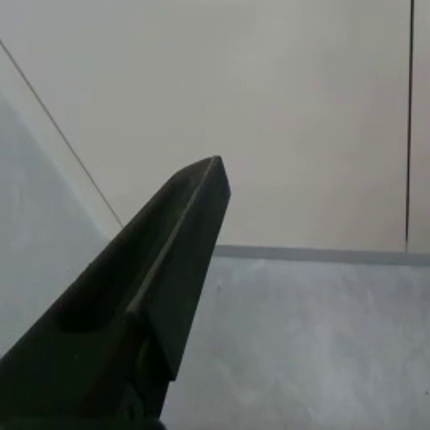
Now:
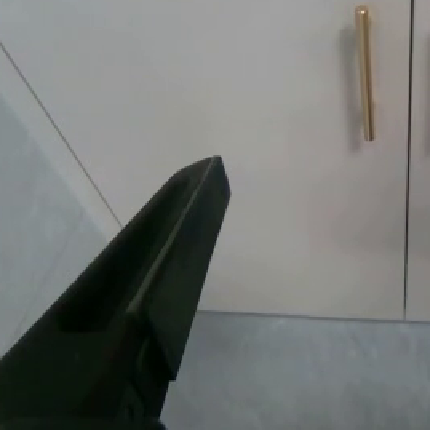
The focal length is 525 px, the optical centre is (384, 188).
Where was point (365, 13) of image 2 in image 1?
out of view
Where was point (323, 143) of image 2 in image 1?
out of view
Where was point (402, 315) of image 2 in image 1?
[403, 248]
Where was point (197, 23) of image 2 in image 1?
out of view
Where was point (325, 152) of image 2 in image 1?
out of view
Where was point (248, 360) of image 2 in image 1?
[219, 306]
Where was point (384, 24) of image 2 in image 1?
out of view
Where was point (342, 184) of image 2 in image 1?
[323, 31]
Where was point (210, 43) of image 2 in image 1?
out of view
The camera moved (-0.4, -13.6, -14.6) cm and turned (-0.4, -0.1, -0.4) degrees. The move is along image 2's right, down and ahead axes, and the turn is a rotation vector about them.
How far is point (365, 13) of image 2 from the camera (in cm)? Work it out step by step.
In image 1: out of view, so can't triangulate
Depth by eye ~ 41.3 cm
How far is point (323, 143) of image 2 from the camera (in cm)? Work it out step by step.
In image 1: out of view, so can't triangulate
Depth by eye ~ 55.3 cm
